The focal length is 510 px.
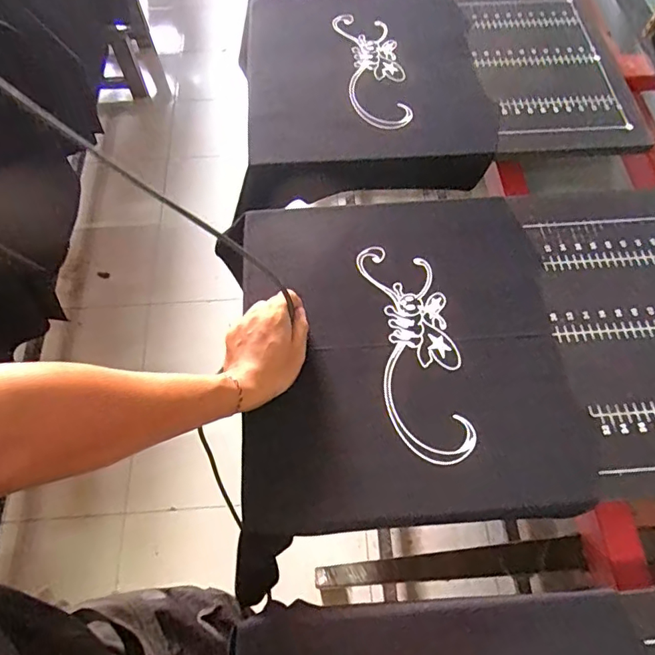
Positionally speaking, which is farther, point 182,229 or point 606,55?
point 182,229

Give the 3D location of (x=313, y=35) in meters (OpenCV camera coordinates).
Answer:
(-0.023, -0.503, 0.861)

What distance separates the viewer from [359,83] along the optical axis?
802mm

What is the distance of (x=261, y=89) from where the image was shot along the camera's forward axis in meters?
0.78

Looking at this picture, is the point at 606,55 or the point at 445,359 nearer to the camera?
the point at 445,359

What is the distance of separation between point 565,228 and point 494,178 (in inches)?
5.67

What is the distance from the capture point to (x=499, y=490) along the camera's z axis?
1.708 ft

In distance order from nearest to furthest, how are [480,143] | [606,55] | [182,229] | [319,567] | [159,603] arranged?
1. [159,603]
2. [480,143]
3. [606,55]
4. [319,567]
5. [182,229]

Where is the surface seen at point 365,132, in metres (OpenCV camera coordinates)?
(0.057, -0.295, 0.757)

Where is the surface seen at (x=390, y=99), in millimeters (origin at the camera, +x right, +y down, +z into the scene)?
(101, -363, 795)

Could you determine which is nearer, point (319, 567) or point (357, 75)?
point (357, 75)

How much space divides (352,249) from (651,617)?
49.1cm

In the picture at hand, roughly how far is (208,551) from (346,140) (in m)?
1.10

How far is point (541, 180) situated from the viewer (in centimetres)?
73.7

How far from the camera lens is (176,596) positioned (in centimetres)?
56.8

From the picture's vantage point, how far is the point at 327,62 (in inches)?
32.14

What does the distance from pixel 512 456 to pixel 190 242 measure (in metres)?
1.37

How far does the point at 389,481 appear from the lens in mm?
536

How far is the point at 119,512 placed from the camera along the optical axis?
1392mm

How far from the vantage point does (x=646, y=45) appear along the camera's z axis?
32.31 inches

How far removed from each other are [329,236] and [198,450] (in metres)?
0.96

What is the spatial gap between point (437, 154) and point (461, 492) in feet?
1.57

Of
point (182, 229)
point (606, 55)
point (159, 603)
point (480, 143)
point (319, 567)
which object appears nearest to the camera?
point (159, 603)
